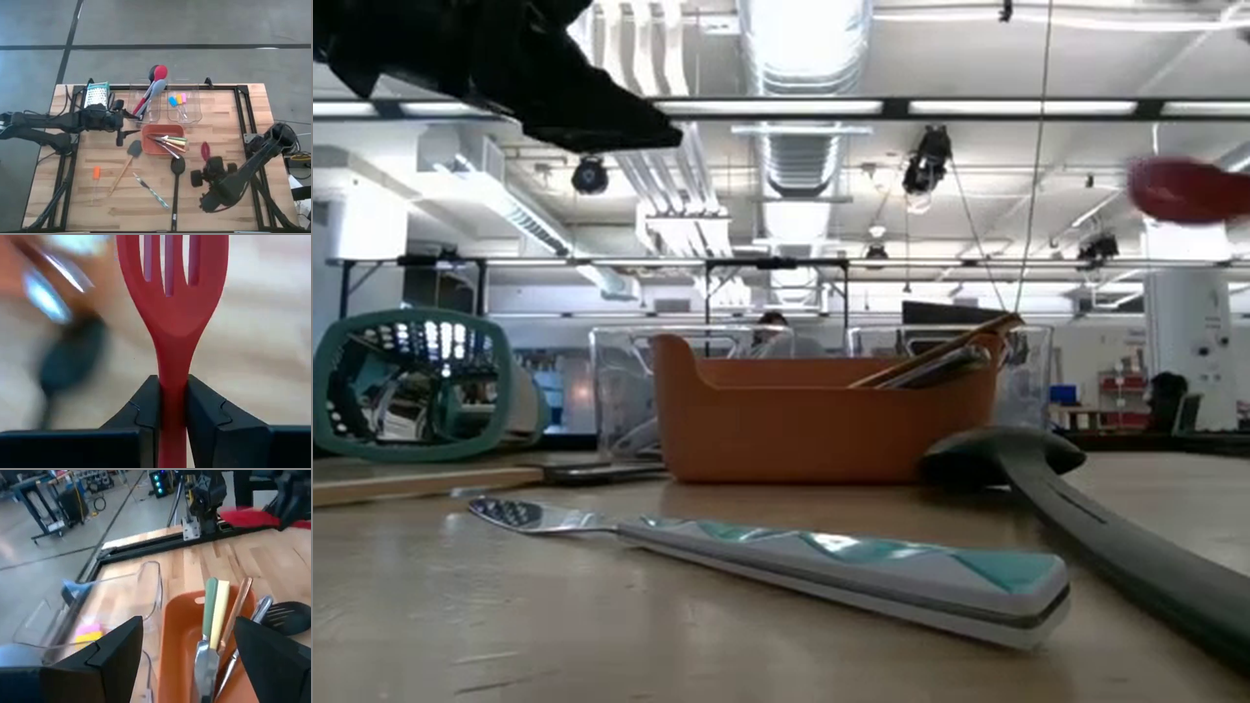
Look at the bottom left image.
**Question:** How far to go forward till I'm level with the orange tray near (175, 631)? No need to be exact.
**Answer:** 0.21 m or so.

